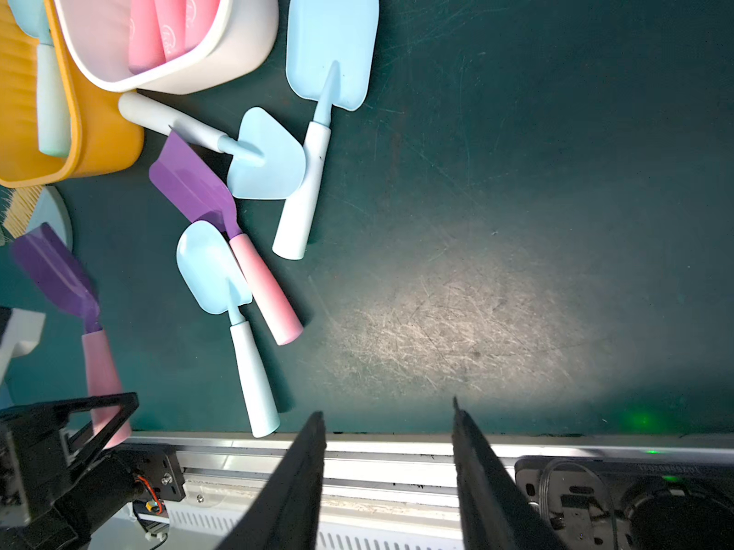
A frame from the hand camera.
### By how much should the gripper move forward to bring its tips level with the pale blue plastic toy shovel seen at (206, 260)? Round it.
Approximately 21 cm

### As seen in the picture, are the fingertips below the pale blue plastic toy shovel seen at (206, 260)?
Yes

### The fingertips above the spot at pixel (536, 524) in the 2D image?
Yes

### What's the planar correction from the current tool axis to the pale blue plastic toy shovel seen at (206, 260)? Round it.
Left: 17 cm, down: 5 cm

